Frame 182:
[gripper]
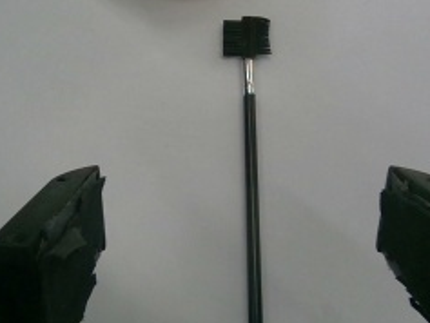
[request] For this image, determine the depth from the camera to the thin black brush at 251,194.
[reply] 182 mm
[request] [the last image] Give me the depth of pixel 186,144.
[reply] 194 mm
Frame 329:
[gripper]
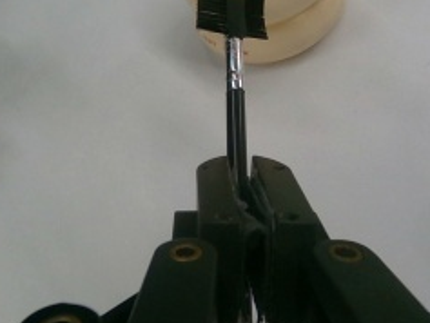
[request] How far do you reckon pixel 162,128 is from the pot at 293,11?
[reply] 109 mm
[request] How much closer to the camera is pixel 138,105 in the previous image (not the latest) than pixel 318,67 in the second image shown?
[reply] 53 mm
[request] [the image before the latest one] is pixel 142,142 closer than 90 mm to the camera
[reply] Nope
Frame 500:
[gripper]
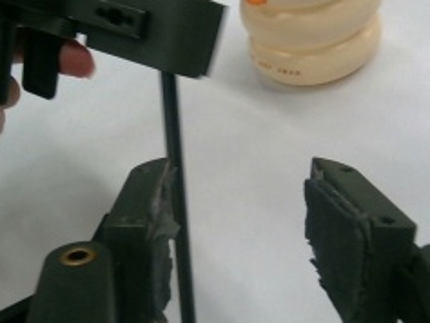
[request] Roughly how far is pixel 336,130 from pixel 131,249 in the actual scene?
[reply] 227 mm
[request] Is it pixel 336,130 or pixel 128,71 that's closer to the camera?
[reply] Pixel 336,130
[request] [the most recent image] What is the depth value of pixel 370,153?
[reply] 255 mm
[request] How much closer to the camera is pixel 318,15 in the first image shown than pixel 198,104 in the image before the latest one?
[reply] 48 mm
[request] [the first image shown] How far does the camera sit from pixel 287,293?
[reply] 167 mm
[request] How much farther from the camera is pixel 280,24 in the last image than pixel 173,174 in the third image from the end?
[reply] 81 mm
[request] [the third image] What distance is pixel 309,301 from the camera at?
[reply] 203 mm
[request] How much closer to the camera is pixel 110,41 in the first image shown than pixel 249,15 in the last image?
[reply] 64 mm
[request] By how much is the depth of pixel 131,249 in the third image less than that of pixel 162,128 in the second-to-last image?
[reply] 193 mm
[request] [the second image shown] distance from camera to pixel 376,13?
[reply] 263 mm
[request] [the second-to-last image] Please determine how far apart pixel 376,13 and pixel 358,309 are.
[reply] 252 mm
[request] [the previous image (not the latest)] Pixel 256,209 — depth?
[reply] 90 mm
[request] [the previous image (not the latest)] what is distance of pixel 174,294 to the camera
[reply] 60 mm
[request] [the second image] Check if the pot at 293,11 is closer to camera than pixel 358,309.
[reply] Nope
